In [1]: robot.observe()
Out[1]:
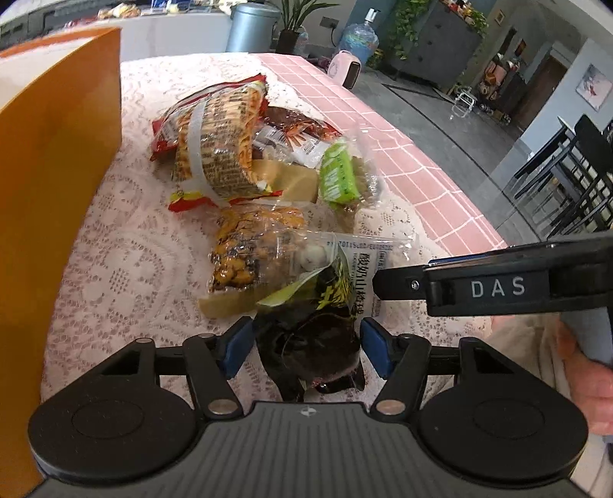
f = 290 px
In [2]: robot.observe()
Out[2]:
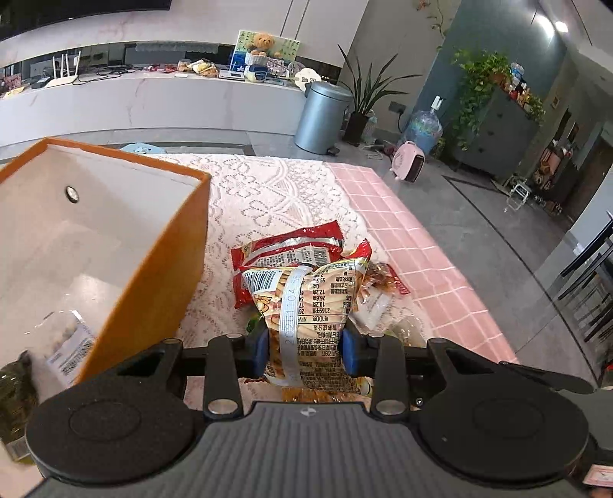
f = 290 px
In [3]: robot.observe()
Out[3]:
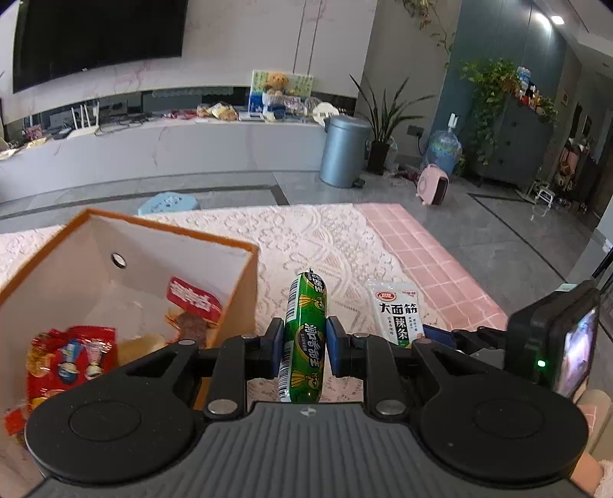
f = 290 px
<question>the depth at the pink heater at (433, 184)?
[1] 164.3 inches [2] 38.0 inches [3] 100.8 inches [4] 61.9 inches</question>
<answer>4</answer>
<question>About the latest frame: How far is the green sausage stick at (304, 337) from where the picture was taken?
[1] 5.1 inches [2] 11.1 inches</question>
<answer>1</answer>
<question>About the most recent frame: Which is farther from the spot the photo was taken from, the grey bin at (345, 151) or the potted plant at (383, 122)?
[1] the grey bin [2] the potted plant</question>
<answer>2</answer>
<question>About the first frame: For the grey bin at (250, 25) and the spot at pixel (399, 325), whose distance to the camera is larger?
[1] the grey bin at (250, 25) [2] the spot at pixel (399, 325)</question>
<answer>1</answer>
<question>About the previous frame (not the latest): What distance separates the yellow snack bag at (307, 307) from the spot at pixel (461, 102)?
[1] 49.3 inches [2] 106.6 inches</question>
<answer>2</answer>
